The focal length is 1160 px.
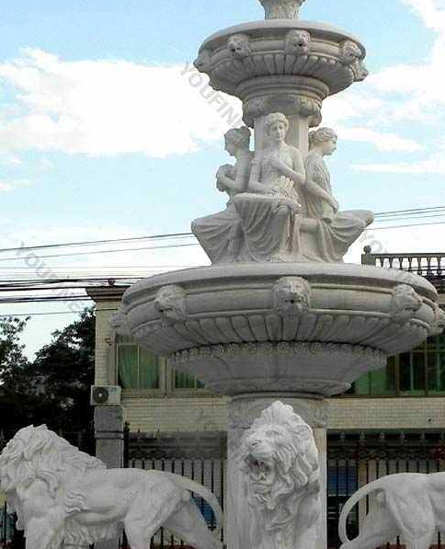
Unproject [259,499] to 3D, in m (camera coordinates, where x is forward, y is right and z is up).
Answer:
(5.68, 0.18, -1.11)

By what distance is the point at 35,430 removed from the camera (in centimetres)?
738

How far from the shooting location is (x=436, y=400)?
24874 millimetres

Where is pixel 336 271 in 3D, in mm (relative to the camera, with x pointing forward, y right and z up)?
(6462, 637, 16)

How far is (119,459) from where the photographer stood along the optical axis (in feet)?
42.4

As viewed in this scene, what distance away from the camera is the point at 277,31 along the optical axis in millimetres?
7315

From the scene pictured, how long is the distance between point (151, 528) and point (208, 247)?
179 cm

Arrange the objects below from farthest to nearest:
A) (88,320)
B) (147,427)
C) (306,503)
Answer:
1. (88,320)
2. (147,427)
3. (306,503)

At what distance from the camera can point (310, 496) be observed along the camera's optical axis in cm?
577

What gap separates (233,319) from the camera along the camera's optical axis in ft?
21.4

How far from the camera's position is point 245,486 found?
5.80 metres

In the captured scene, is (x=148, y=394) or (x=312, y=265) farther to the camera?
(x=148, y=394)

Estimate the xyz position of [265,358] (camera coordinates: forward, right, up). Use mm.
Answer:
(6781, 249, -488)

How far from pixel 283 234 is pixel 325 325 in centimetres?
78

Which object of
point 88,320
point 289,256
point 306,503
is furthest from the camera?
point 88,320

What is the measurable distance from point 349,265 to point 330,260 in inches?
30.3

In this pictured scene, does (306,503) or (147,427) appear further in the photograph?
(147,427)

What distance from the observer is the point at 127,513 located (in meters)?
7.17

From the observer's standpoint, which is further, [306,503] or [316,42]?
[316,42]

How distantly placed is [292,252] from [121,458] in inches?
250

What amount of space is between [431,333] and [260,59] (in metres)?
2.03

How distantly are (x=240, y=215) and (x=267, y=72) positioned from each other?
3.27ft

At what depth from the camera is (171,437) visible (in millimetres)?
18064
